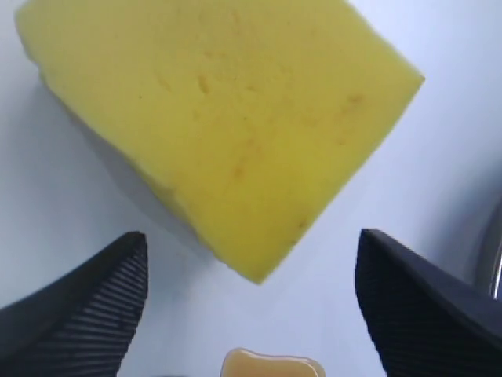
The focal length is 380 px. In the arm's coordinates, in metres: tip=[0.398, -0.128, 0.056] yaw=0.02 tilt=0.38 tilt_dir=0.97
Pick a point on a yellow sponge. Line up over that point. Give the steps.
Yellow sponge: pixel (246, 106)
Spot straight below the gripper: (242, 257)
Offset right in the picture ≈ 0.001 m
Offset up in the picture ≈ 0.053 m
Picture right, in the arm's axes = (cos(yaw), sin(yaw)) = (cos(0.02), sin(0.02)) = (1.000, 0.020)
Picture up, in the arm's axes = (-sin(yaw), cos(yaw)) = (-0.020, 1.000)
Move = offset right × picture right + offset up × picture up = 0.001 × (1.000, 0.020) + 0.053 × (-0.020, 1.000) = (0.000, 0.053) m
New position = tip + move = (0.398, -0.128) + (0.000, 0.053) = (0.398, -0.075) m
Length of the move = √(0.000² + 0.053²) = 0.053 m
Lined up before moving (within 0.02 m)? 0.053 ≥ 0.02, so no
